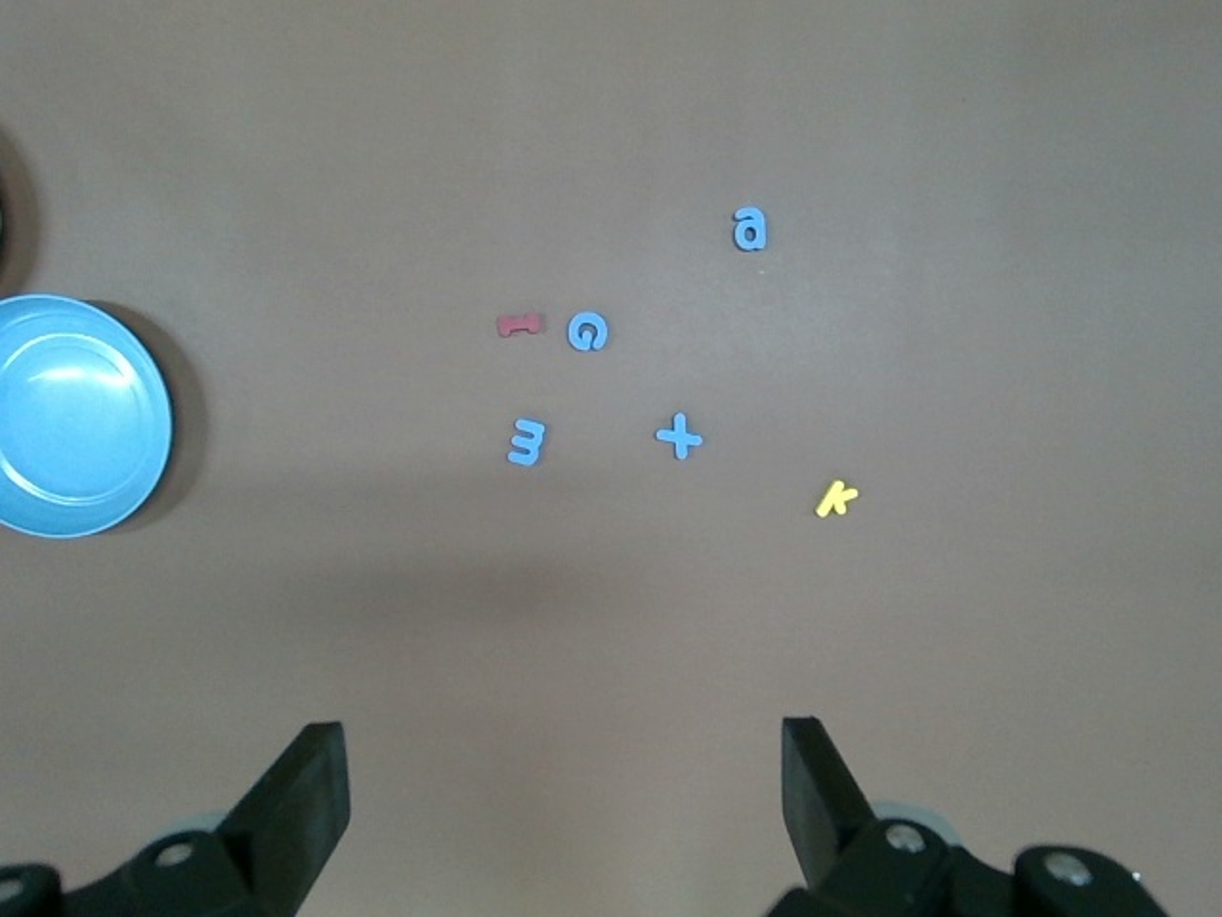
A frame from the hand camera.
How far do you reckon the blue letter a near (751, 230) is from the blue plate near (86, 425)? around 576 mm
